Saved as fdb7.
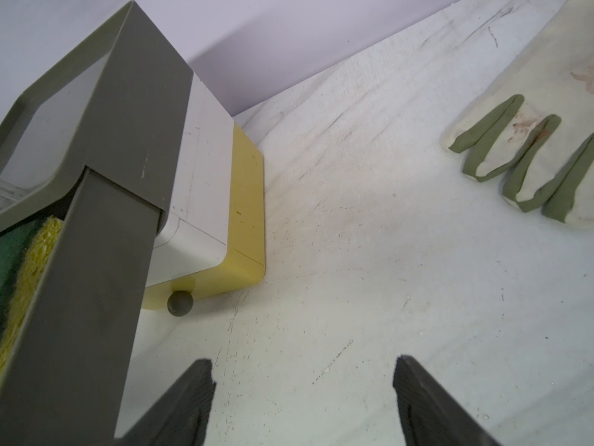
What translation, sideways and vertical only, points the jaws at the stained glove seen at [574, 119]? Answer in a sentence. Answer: Pointing the fingers straight at the stained glove seen at [574, 119] calls for a shift of 24.6cm right and 6.2cm up.
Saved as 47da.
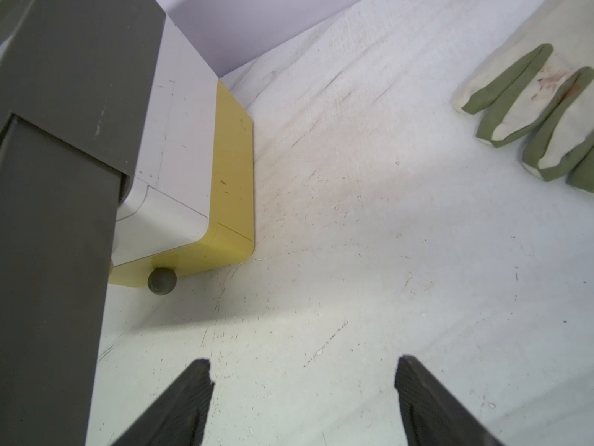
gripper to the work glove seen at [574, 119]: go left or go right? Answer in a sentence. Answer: From the hand's current position, the work glove seen at [574, 119] is to the right.
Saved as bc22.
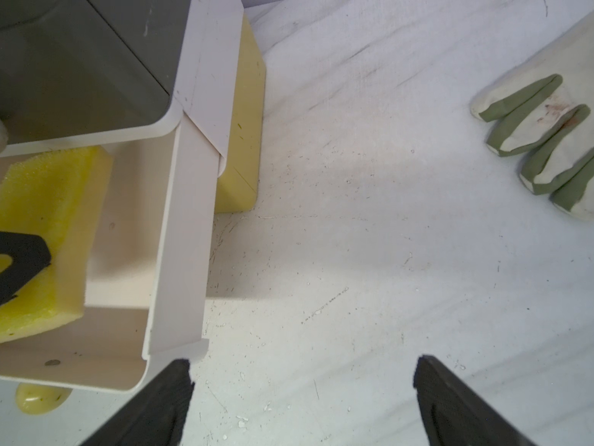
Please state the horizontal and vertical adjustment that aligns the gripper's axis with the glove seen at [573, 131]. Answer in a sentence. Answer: Aligning the claw with the glove seen at [573, 131] in the gripper's frame takes 24.7cm right and 5.4cm up.
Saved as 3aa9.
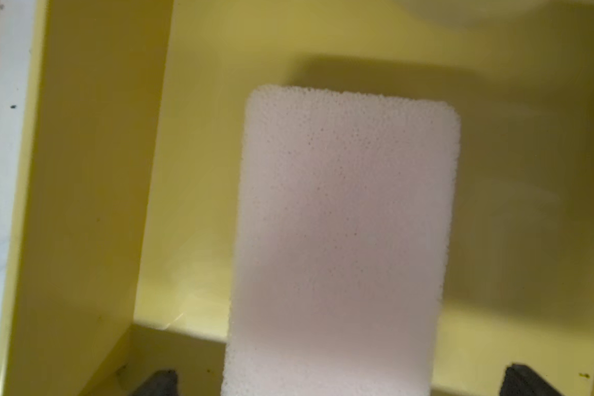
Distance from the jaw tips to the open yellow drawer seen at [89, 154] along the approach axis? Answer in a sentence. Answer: Along the gripper's pointing direction, the open yellow drawer seen at [89, 154] lies ahead of the fingertips by 4.1cm.
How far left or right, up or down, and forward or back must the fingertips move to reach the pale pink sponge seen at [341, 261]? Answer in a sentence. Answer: I can touch the pale pink sponge seen at [341, 261] with my fingertips by moving 0.0cm right, 1.6cm up and 3.0cm forward.
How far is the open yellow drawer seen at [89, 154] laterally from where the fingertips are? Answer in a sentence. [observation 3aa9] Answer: Compared with the fingertips, the open yellow drawer seen at [89, 154] sits off to the side by 8.1cm left.
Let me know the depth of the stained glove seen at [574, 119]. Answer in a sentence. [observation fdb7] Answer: From where the picture was taken, the stained glove seen at [574, 119] is about 23.3cm away.
